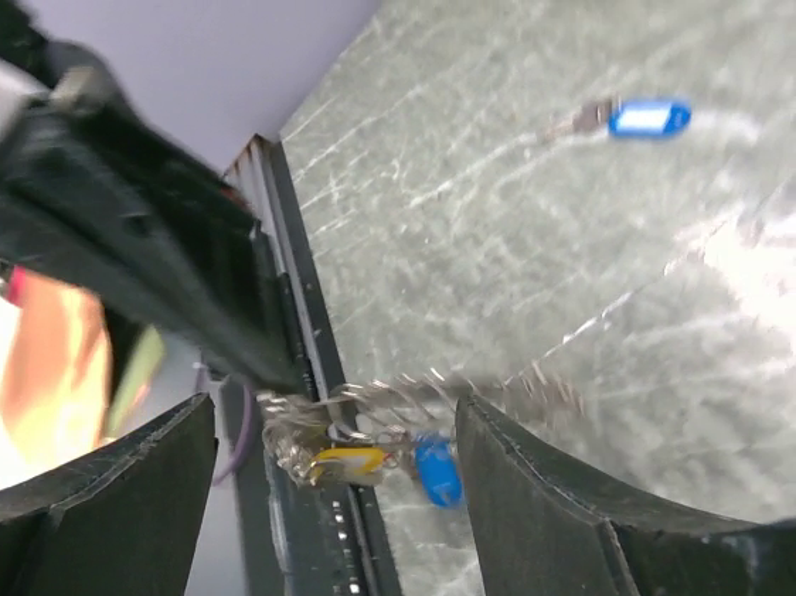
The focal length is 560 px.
In the frame, the blue tag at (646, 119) relative to the yellow-tagged key is on the right.
In image terms, the vertical direction the blue tag must move to reach the yellow-tagged key is down.
